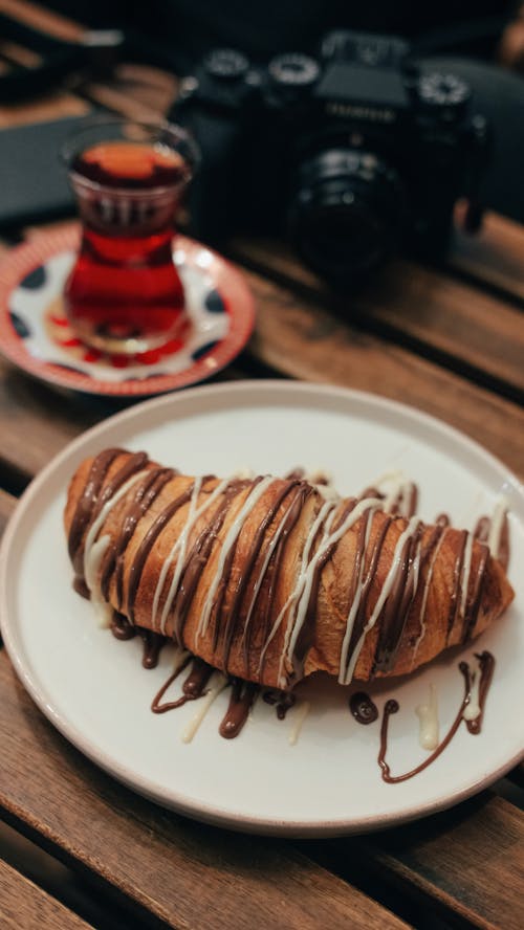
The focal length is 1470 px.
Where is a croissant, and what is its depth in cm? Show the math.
Location: (275, 571)
Endpoints: (67, 530), (498, 615)
Apparent size = √((498 - 67)² + (615 - 530)²) = 439 px
Actual size ≈ 14.3 cm
Depth = focal length · actual size / apparent size = 1470 · 14.3 / 439 = 47.9 cm
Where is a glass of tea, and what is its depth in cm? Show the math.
Location: (127, 233)
Endpoints: (125, 354), (129, 119)
Apparent size = √((129 - 125)² + (354 - 119)²) = 235 px
Actual size ≈ 9.5 cm
Depth = focal length · actual size / apparent size = 1470 · 9.5 / 235 = 59.4 cm
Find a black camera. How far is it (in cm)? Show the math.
Location: (334, 150)
Endpoints: (171, 115), (482, 165)
Apparent size = √((482 - 171)² + (165 - 115)²) = 315 px
Actual size ≈ 13.8 cm
Depth = focal length · actual size / apparent size = 1470 · 13.8 / 315 = 64.4 cm
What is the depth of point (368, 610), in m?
0.47
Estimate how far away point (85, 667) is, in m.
0.48
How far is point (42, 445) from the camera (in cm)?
56.3
